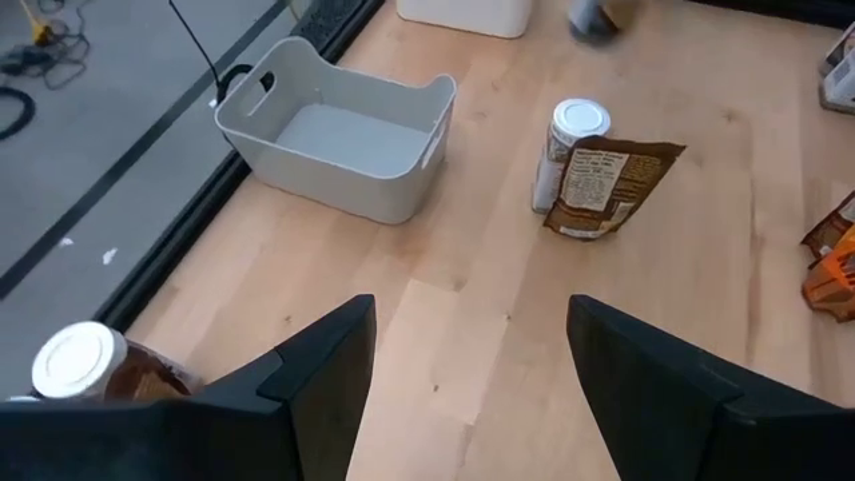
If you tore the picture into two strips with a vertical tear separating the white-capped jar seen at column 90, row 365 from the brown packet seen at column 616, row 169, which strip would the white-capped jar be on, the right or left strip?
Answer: left
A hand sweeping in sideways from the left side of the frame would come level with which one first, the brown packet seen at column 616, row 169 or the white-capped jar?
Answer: the white-capped jar
